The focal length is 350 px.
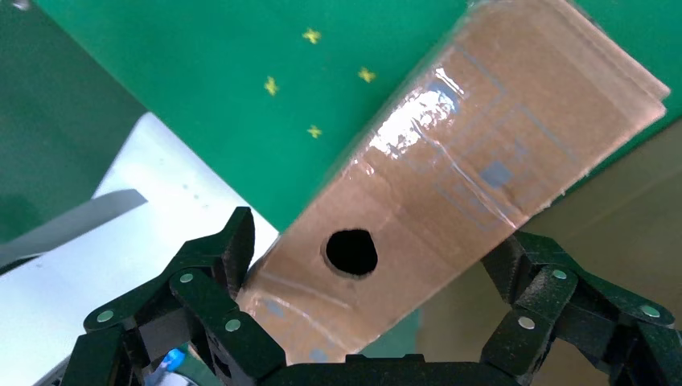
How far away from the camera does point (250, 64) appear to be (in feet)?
1.104

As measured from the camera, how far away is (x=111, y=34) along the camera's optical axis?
359 mm

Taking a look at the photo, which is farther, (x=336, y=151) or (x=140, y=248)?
(x=140, y=248)

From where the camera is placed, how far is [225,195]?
76.3 centimetres

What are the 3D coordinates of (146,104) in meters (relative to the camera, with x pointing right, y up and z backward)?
(-0.215, 0.102, -0.381)

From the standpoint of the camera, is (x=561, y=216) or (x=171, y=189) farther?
(x=171, y=189)

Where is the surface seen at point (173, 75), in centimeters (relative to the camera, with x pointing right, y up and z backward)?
(-17.6, 12.6, -36.1)

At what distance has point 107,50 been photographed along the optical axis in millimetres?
367

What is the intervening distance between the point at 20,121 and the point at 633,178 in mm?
1550

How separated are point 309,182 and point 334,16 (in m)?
0.159

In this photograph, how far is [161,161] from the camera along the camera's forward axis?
2.502 feet

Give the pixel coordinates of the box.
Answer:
(450, 161)

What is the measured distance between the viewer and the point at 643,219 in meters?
0.239

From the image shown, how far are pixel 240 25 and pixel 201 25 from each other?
4.2cm

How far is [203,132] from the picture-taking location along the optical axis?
37.7 cm

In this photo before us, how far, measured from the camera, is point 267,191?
0.387m

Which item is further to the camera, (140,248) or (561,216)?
(140,248)

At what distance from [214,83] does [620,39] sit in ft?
1.139
